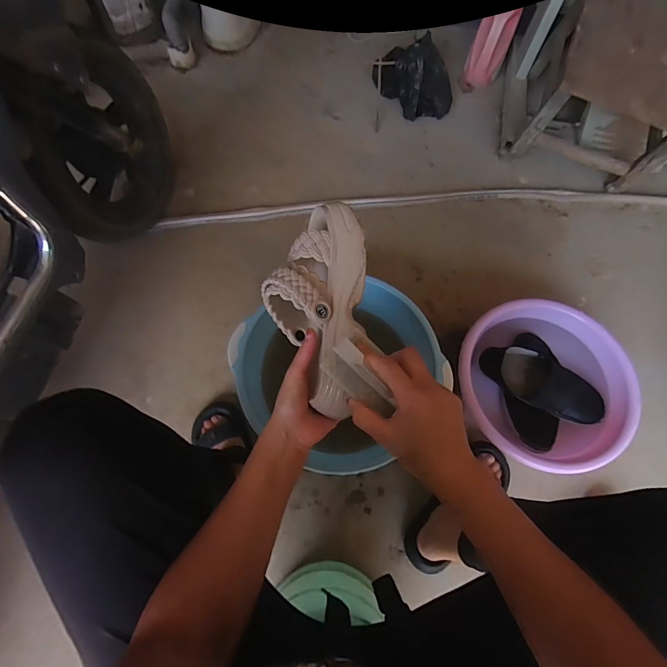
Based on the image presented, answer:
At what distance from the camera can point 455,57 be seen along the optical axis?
1.24 m

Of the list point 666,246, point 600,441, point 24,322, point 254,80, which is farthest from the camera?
point 254,80

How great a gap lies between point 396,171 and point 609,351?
0.70 metres

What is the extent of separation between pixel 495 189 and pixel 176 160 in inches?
34.29

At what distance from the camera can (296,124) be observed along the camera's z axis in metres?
1.13

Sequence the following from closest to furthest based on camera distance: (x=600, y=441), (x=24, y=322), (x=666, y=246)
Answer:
(x=24, y=322)
(x=600, y=441)
(x=666, y=246)

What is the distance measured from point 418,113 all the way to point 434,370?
829 millimetres

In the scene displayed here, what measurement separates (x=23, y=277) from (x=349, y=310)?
0.47 metres

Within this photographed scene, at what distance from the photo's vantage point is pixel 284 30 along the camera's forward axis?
1.26m

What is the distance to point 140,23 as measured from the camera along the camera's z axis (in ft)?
3.81

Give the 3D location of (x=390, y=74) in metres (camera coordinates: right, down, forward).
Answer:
(0.159, -0.724, 1.057)

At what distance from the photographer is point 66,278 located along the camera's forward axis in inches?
24.68

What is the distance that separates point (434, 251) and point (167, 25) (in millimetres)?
1041

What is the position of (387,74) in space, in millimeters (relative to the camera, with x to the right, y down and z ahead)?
(152, -725, 1058)

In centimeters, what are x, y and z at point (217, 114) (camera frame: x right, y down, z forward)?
(-34.3, -64.6, 111.5)

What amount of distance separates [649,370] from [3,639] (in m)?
1.42

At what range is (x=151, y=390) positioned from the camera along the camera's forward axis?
821mm

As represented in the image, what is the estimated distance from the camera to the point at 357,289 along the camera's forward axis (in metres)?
0.45

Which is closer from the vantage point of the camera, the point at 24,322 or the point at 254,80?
the point at 24,322

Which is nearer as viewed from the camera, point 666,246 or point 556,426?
point 556,426

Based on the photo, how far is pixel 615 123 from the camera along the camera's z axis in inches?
40.97

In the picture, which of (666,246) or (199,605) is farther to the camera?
(666,246)

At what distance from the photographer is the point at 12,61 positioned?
1.823 feet
